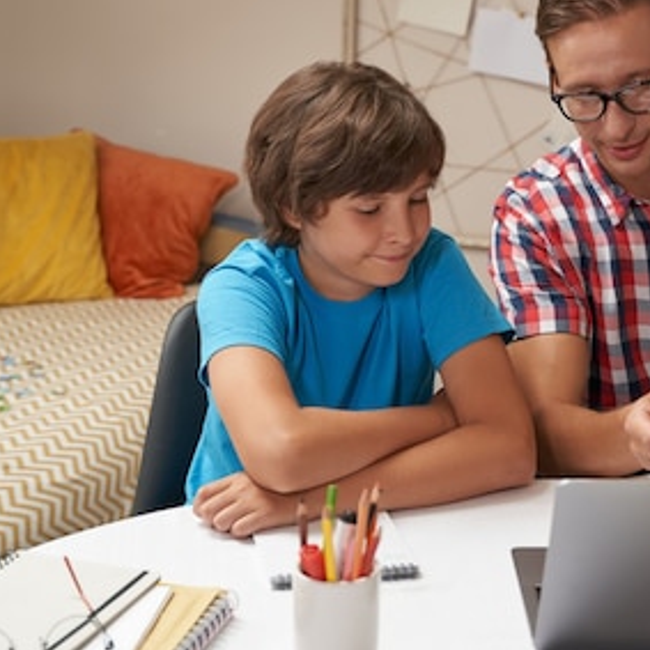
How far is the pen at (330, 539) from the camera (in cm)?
100.6
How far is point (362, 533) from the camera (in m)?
1.016
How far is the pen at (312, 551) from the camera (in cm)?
101.1
